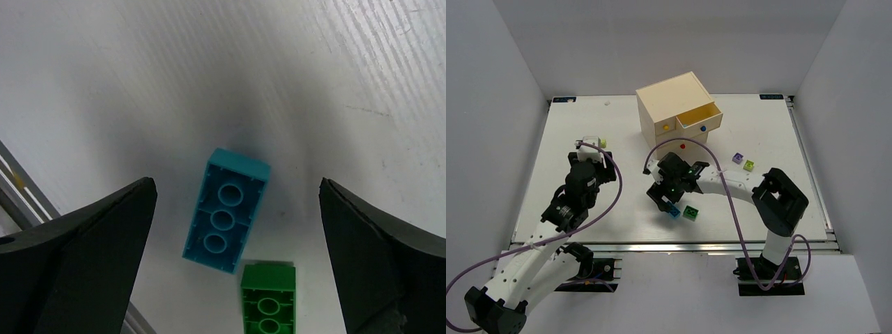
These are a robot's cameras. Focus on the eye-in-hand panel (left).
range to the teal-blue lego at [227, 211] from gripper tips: 2.3 centimetres.
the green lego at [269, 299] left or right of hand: Right.
